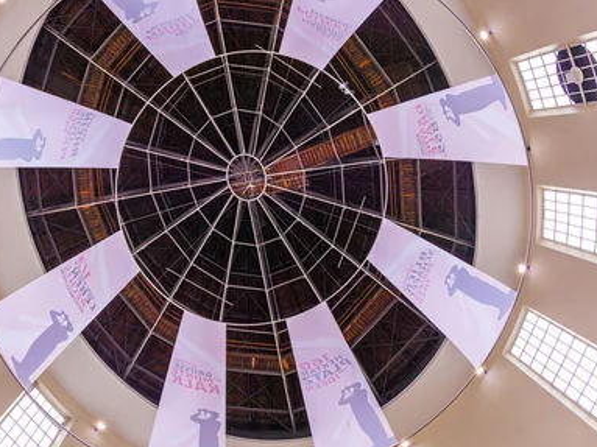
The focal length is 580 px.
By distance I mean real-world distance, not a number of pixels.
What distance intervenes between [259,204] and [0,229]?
9.83 metres

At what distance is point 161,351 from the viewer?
24.2 m

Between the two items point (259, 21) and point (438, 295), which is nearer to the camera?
point (438, 295)

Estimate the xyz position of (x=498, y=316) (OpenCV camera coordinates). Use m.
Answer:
(5.85, 2.75, 17.66)

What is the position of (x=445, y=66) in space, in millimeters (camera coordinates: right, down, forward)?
(4802, -5198, 19465)

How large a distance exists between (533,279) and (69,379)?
1664cm

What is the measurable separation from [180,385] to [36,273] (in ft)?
23.2

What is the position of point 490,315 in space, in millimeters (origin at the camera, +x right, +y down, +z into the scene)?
(5634, 2711, 17694)

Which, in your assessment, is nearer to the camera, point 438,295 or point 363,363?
point 438,295

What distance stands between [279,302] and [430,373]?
7161 mm

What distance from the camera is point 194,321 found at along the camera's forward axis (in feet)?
63.3

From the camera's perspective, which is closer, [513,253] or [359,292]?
[513,253]

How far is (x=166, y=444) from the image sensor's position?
17450 mm

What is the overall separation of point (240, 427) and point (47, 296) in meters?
10.6

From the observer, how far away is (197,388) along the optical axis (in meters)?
18.4

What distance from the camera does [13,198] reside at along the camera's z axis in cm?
1969

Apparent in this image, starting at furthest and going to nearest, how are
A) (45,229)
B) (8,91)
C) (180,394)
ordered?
(45,229) → (180,394) → (8,91)

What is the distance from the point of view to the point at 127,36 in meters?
21.2

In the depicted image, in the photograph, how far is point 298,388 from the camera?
24971mm

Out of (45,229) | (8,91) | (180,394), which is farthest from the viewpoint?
(45,229)

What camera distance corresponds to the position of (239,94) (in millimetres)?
24852

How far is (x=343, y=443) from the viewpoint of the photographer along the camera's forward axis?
17915 mm

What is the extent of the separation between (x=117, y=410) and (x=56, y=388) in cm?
243
